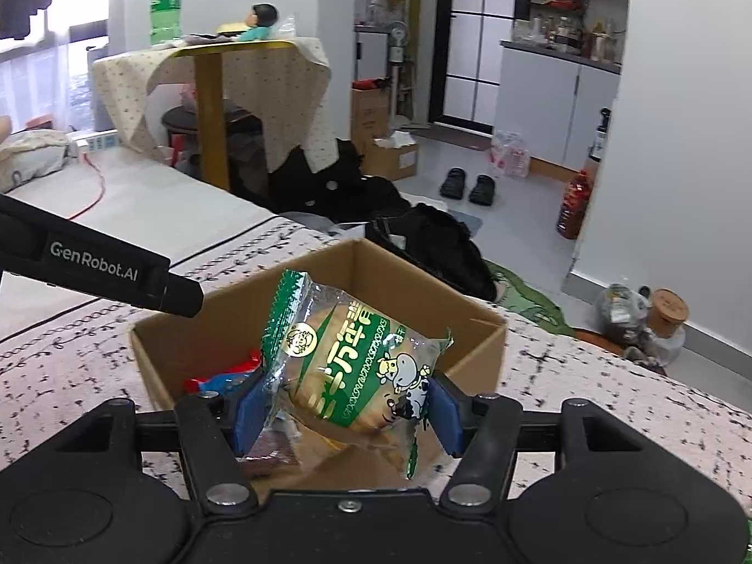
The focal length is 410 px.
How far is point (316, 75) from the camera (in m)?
0.900
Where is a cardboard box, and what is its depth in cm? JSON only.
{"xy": [174, 350], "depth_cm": 26.4}
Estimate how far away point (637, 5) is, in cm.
72.9
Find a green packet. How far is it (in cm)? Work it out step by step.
Position in the image: (349, 370)
Opposite edges: (321, 434), (376, 310)
Size in pixels = √((376 - 321)² + (434 - 310)²) = 136 px
True size ≈ 4.4 cm
Distance = focal length · true size / size in pixels = 410 · 4.4 / 136 = 13.3 cm
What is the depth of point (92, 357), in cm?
33.0
